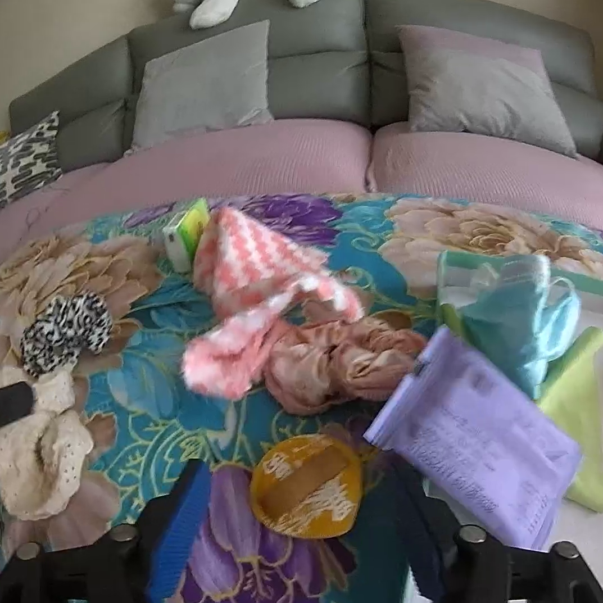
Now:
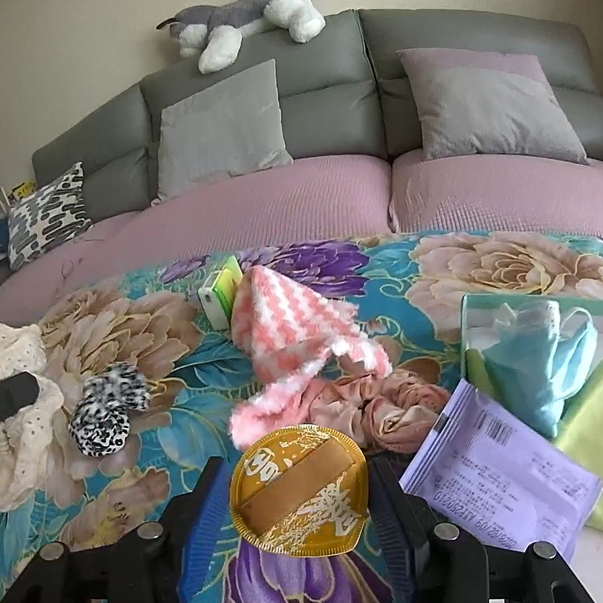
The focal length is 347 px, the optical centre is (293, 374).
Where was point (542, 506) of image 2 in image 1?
[524, 468]
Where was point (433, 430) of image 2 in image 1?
[408, 375]
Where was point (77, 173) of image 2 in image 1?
[53, 122]
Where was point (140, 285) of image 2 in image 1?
[104, 230]
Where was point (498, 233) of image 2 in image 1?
[478, 204]
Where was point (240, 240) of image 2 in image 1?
[211, 192]
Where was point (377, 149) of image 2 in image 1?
[362, 118]
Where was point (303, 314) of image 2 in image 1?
[270, 258]
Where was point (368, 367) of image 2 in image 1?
[338, 307]
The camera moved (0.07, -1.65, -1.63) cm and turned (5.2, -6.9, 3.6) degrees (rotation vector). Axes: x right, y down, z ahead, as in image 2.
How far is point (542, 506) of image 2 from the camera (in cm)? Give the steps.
Match in image 1: (524, 468)
Lens distortion: too large to triangulate
Estimated depth ~ 11.9 cm
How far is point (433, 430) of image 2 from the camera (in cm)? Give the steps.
Match in image 1: (408, 375)
Lens distortion: too large to triangulate
Estimated depth ~ 14.8 cm
